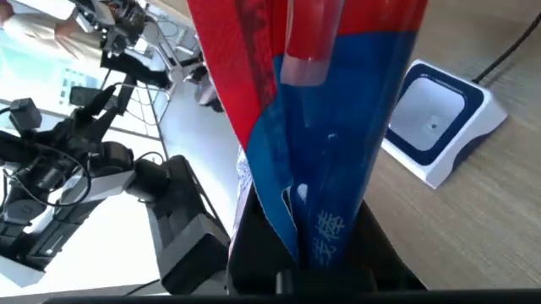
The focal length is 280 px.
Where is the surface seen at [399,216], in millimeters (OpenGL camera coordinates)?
(165, -83, -349)

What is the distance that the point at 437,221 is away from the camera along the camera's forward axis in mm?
317

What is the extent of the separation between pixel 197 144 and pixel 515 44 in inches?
88.53

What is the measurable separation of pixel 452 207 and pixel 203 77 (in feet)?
5.972

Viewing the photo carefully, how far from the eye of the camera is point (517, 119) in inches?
11.32

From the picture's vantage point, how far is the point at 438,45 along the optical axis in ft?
1.212

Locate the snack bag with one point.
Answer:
[321, 110]

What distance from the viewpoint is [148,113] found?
3.216 meters

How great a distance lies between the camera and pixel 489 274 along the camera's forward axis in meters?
0.273

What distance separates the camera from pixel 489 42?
0.326 m

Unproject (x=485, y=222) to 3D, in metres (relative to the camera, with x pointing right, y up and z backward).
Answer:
(0.225, -0.074, -0.285)

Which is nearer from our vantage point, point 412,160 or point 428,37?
point 412,160

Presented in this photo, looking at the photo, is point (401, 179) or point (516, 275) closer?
point (516, 275)

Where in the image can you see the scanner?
(439, 118)

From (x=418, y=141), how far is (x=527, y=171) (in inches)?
4.00

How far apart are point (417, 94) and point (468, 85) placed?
0.049 m

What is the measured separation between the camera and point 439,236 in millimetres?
311

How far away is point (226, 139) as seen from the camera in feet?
6.746
